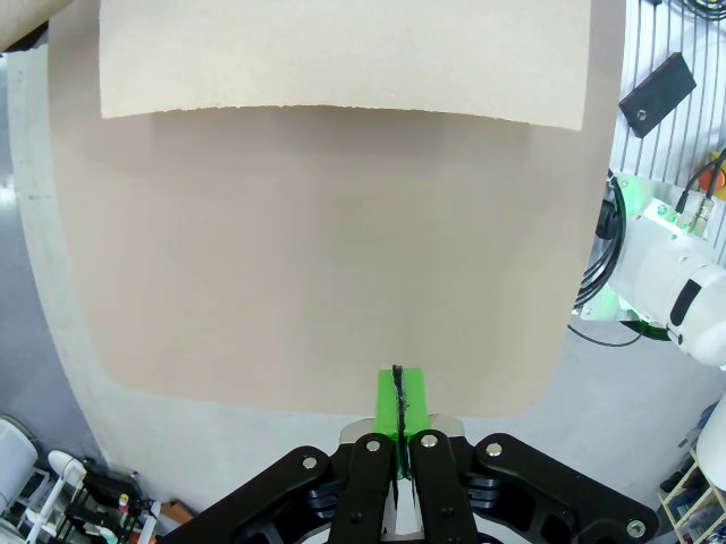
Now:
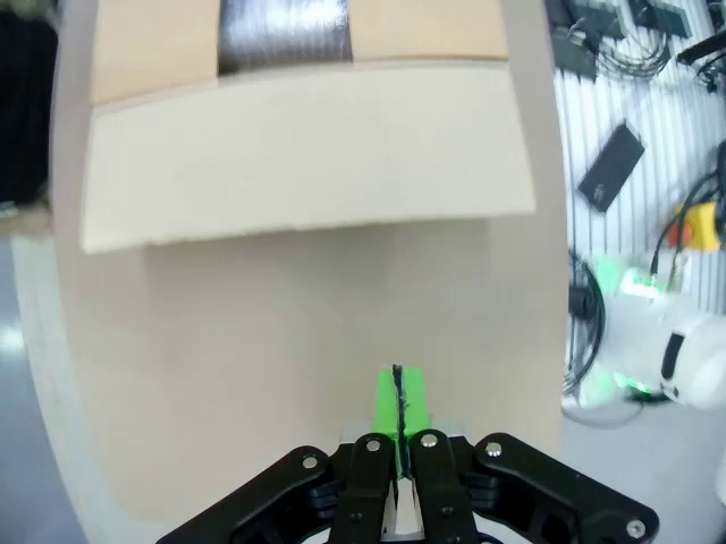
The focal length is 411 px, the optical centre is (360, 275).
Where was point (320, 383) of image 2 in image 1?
[331, 260]
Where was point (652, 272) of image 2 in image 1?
[678, 209]
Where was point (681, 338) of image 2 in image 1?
[697, 287]
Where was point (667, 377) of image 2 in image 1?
[675, 322]
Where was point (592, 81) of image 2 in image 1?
[657, 3]
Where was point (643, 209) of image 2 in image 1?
[681, 143]
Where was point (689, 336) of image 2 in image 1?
[706, 288]
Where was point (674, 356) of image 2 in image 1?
[687, 303]
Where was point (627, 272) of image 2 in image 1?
[654, 200]
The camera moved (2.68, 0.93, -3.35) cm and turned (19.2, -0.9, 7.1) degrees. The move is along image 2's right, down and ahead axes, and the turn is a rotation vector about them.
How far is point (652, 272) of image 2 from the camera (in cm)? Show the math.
In image 1: (678, 209)
Lens distortion: too large to triangulate
Depth by eye ~ 51.6 cm
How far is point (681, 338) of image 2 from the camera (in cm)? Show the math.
In image 1: (697, 287)
Lens distortion: too large to triangulate
Depth by eye ~ 37.7 cm
